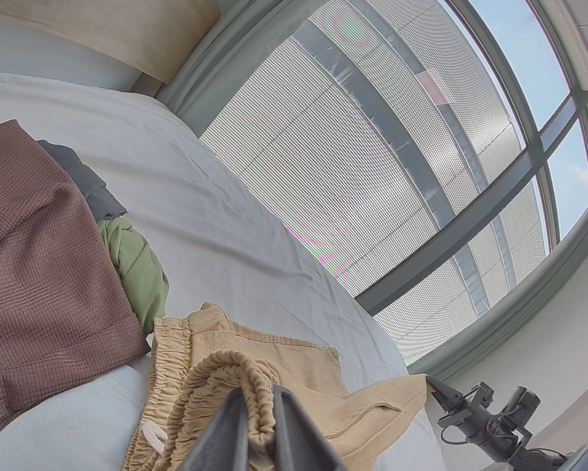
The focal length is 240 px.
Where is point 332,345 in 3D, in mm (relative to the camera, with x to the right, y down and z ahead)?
(101, 270, 557)

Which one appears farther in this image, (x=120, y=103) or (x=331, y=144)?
(x=331, y=144)

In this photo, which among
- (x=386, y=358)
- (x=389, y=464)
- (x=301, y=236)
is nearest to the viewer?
(x=389, y=464)

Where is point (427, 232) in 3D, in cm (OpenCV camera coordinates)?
(81.6, -3.5, 139.1)

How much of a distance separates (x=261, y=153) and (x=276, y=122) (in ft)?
0.530

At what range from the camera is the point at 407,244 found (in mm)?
1399

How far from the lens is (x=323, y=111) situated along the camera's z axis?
1.095 metres

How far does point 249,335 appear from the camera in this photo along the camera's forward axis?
32.3 cm

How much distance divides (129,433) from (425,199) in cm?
152.4

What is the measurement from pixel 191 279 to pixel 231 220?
295mm

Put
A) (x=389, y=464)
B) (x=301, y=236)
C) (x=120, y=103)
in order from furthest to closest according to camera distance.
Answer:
(x=301, y=236), (x=120, y=103), (x=389, y=464)

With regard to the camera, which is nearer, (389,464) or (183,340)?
(183,340)

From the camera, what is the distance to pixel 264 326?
0.377 meters

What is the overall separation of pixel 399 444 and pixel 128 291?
72.3 cm

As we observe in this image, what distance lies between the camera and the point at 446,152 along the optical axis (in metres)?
1.209

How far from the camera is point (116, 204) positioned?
0.214 meters

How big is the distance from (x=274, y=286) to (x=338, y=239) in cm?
87.0

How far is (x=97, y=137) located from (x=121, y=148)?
2.04 inches

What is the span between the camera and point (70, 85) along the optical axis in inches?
13.83

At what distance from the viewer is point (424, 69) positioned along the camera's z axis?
1080 millimetres

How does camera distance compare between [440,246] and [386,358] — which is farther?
[440,246]

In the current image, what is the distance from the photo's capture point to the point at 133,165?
0.374m

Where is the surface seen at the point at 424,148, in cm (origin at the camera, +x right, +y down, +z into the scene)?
(70.8, -47.4, 121.4)
